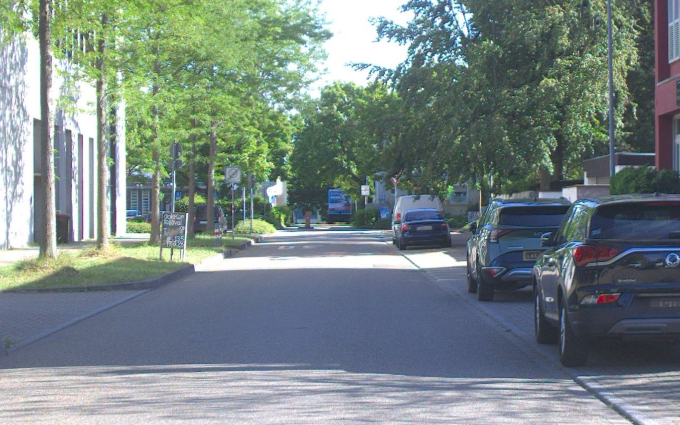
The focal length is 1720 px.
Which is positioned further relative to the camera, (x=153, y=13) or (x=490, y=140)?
(x=490, y=140)

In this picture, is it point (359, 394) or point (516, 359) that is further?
point (516, 359)

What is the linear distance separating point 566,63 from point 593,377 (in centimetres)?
4462

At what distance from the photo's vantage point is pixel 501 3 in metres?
56.9

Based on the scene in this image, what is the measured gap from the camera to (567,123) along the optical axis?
186ft

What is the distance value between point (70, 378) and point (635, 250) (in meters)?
5.18

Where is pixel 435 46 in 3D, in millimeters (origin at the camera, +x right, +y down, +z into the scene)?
(3205, -5508, 57572)

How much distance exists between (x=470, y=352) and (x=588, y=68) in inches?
1591

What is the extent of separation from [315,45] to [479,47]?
17177 millimetres

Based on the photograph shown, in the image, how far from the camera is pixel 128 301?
27676mm

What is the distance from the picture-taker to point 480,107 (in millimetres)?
55113

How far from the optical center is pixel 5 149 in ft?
166

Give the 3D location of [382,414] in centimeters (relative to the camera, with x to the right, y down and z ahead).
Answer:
(32, 149, 1275)

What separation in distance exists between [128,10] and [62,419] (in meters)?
24.3

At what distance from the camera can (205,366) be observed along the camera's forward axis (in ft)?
53.3

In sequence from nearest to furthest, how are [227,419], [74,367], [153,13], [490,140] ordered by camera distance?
[227,419], [74,367], [153,13], [490,140]

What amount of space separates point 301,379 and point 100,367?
2.28 meters

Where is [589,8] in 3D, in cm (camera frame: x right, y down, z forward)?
(838, -680, 5772)

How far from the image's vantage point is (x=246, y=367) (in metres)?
16.1

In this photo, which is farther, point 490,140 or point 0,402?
point 490,140

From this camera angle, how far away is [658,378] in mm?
15126

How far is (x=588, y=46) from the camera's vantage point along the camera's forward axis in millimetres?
55431

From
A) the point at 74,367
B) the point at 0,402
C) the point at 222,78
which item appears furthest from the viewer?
the point at 222,78
